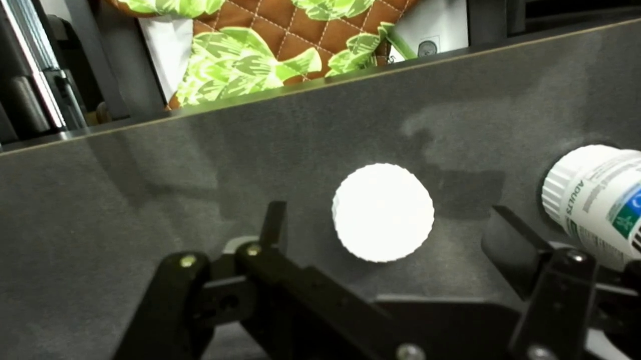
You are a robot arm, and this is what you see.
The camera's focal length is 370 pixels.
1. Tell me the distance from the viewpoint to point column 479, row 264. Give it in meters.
Around 0.220 m
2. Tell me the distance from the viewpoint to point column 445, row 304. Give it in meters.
Around 0.096 m
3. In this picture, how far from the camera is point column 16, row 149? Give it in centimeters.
Around 18.4 cm
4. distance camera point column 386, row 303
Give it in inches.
Around 3.7 in
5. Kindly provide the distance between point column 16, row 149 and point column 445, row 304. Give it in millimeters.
Around 211 mm
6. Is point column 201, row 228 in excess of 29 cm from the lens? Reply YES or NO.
NO
